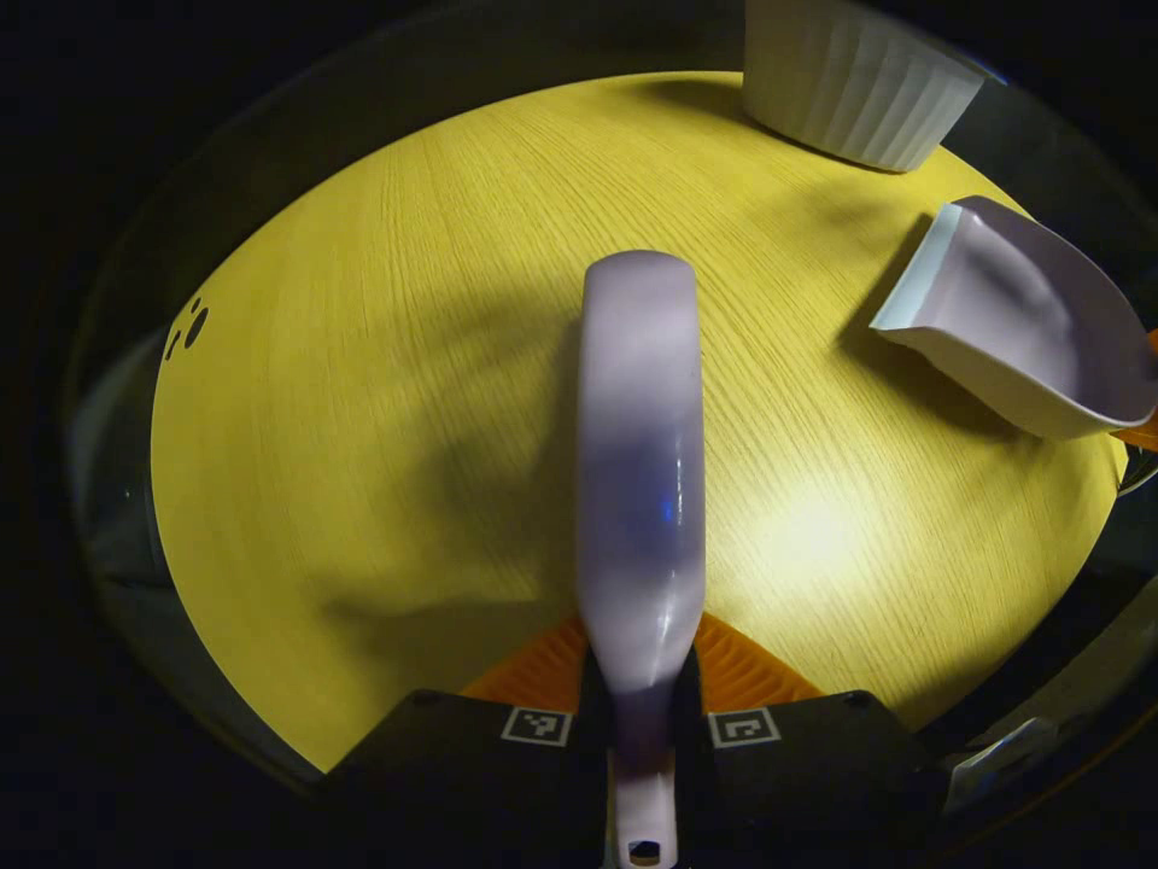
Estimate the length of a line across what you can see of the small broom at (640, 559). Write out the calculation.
Real size ≈ 3.7 cm
Edge pixels: (577, 559), (705, 559)
Apparent size = 705 - 577 = 128 px
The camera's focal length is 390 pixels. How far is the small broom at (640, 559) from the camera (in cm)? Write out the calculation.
Depth = focal length × real size / apparent size = 390 × 3.7 / 128 = 11.3 cm
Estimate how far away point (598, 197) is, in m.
0.17
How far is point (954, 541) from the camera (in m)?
0.14
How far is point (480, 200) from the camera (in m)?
0.17
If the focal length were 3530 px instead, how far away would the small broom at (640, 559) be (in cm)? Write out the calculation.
Depth = focal length × real size / apparent size = 3530 × 3.7 / 128 = 102.0 cm
